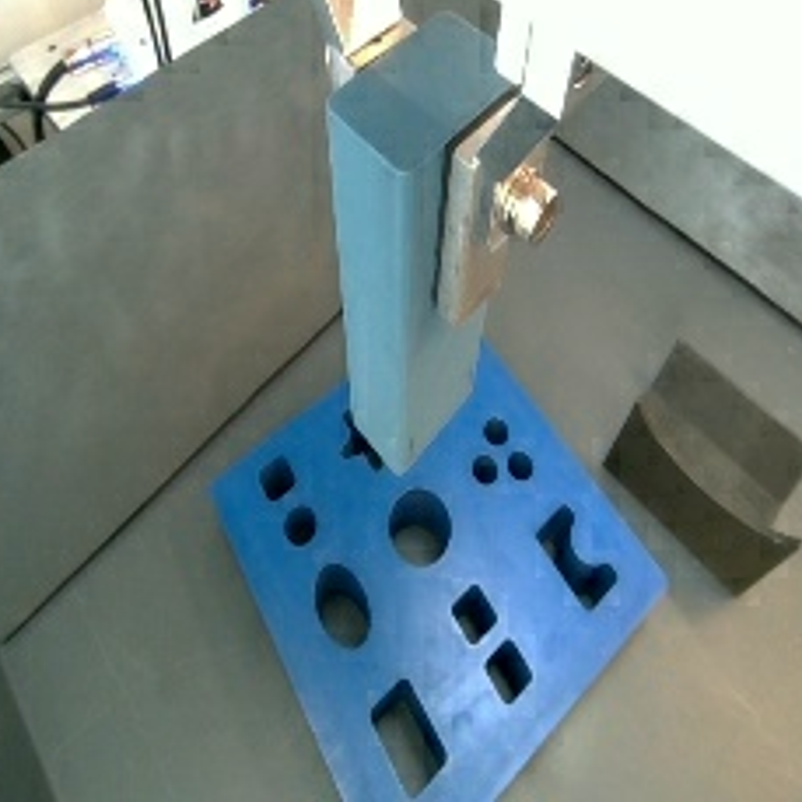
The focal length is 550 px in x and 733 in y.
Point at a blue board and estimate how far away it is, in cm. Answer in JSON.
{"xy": [432, 625], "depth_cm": 34.9}
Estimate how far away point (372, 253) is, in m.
0.141
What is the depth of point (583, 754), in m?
0.360
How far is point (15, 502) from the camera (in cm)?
37.7
